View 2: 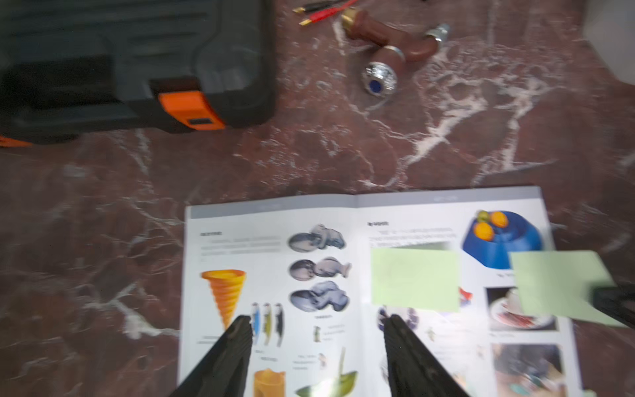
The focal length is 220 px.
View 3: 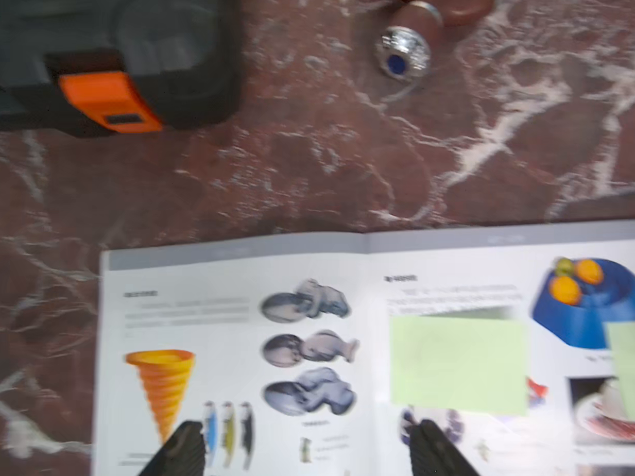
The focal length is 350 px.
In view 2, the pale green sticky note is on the right.
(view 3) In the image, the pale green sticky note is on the right.
